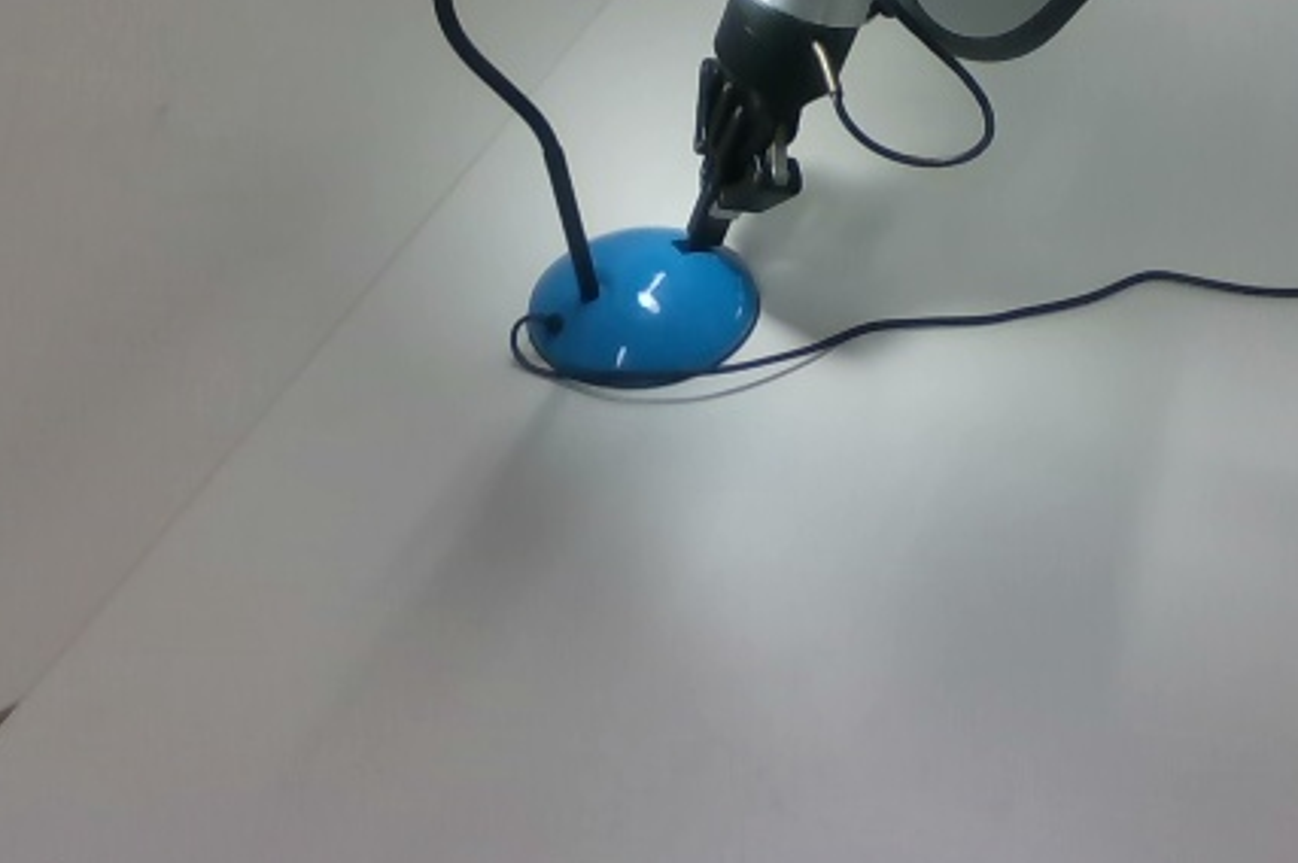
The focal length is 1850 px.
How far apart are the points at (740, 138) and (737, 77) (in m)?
0.048
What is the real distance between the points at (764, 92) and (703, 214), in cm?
11.1
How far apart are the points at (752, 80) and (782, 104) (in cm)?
2.2
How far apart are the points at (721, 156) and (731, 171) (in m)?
0.013
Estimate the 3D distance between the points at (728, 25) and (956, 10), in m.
0.195
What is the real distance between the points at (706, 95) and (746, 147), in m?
0.070
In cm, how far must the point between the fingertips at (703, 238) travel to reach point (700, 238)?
1.4
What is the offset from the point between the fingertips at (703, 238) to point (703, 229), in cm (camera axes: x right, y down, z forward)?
0.1, -0.6, -1.6
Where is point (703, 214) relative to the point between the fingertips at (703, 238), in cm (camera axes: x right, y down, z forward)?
0.1, -1.5, -2.1
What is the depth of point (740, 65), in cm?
101.9
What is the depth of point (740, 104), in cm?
106.2
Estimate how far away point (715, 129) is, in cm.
107.7
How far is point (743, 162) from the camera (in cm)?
106.2
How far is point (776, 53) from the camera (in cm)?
100.6
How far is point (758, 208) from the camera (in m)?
1.071
